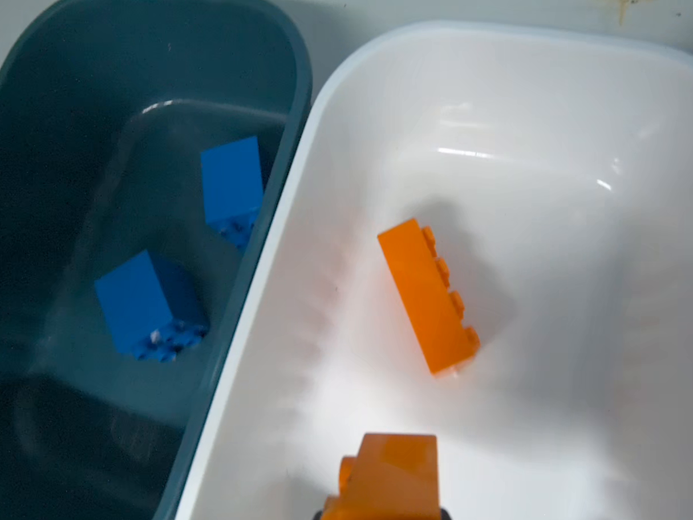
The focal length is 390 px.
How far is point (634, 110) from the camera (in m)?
0.160
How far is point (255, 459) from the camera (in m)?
0.161
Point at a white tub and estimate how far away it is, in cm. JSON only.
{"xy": [578, 156], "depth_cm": 19.0}
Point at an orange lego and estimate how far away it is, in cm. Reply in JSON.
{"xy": [449, 342], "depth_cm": 15.9}
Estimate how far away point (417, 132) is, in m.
0.197
